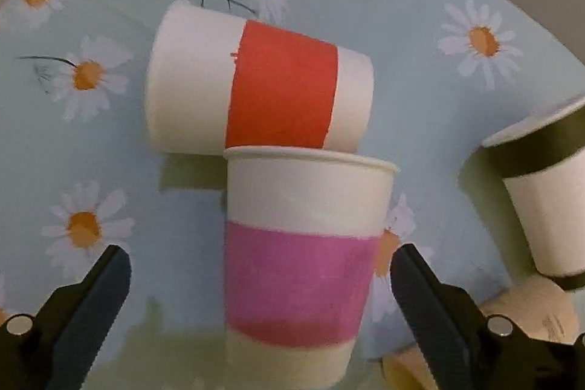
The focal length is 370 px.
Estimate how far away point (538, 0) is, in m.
0.247
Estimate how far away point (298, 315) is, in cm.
12.0
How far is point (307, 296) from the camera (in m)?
0.121
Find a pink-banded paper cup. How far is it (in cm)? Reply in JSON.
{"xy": [298, 266], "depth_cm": 12.1}
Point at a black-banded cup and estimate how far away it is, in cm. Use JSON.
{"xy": [564, 194], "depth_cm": 12.5}
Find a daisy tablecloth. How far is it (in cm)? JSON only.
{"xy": [20, 139], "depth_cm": 21.2}
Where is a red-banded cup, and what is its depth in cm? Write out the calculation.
Location: (262, 85)
Edges: (148, 69), (365, 129)
Size in pixels = √((365 - 148)² + (129 - 69)²) = 225 px
Physical size ≈ 9.0 cm
Depth = focal length · physical size / size in pixels = 370 · 9.0 / 225 = 14.8 cm
